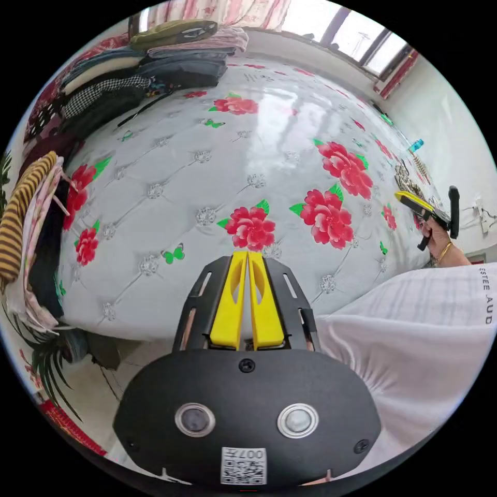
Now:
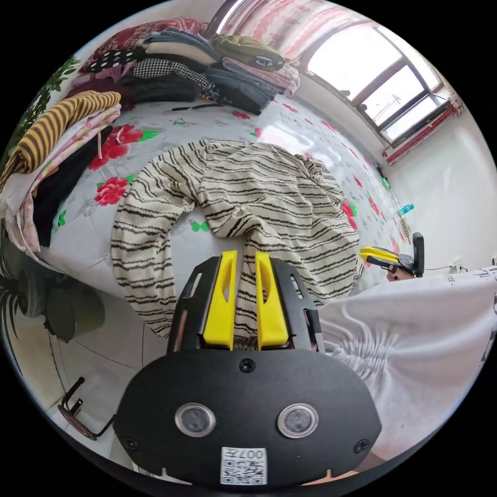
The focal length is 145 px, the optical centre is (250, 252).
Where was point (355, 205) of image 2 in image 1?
[363, 154]
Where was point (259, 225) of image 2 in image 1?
moved
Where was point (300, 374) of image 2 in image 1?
on the gripper
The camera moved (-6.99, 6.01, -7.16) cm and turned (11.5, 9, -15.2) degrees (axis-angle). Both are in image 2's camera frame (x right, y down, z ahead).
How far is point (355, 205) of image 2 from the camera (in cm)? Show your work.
In image 1: (363, 154)
Lens distortion: too large to triangulate
Depth ~ 61.4 cm
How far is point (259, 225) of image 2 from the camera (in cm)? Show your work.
In image 1: it moved, so can't triangulate
Depth ~ 30.0 cm
